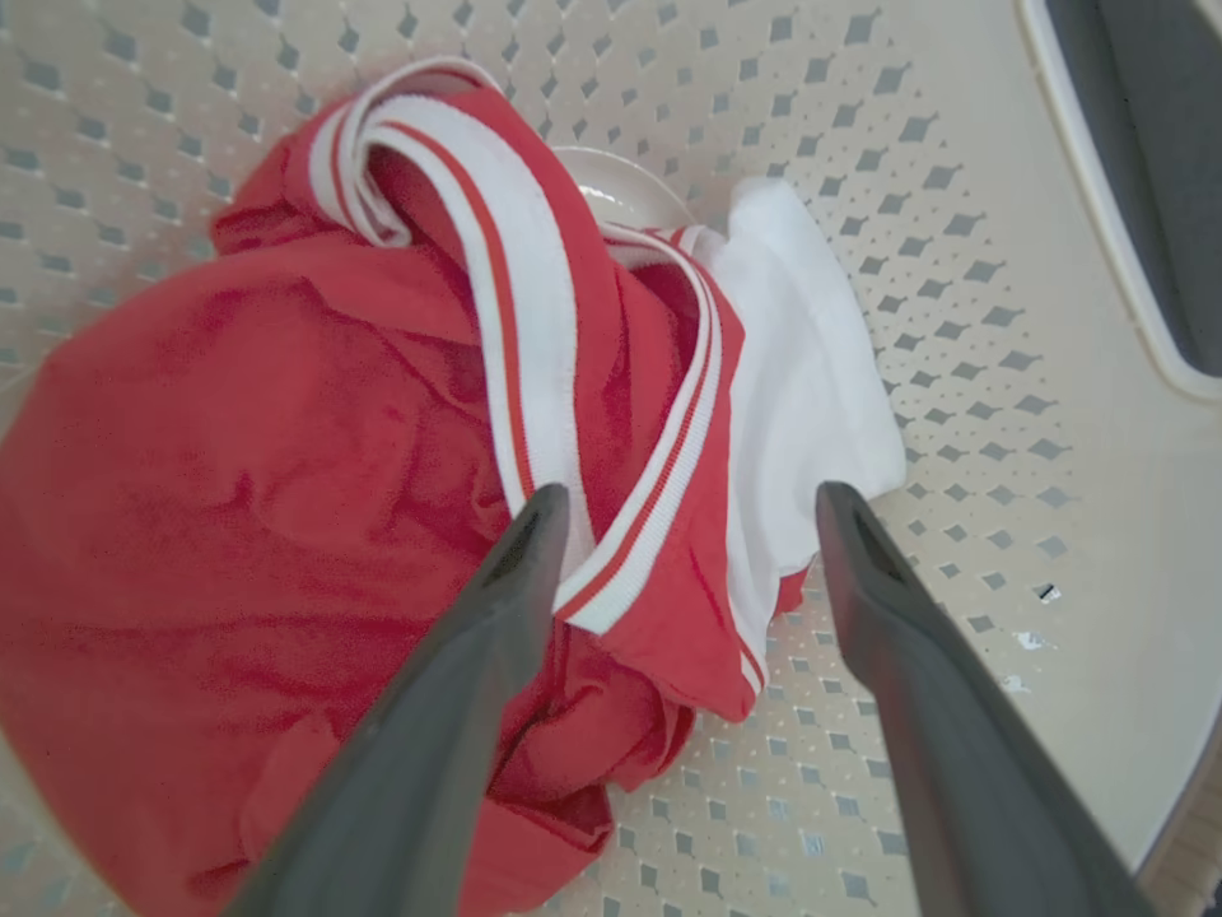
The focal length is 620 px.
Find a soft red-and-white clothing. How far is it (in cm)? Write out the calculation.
Location: (252, 484)
Edge pixels: (72, 839), (779, 184)
Size in the image = √((779 − 72)² + (839 − 184)²) = 964 px
Physical size ≈ 25.3 cm
Distance = focal length × physical size ÷ size in the image = 620 × 25.3 ÷ 964 = 16.3 cm
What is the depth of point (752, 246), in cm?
16.0
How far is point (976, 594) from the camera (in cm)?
15.6
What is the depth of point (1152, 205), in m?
0.268
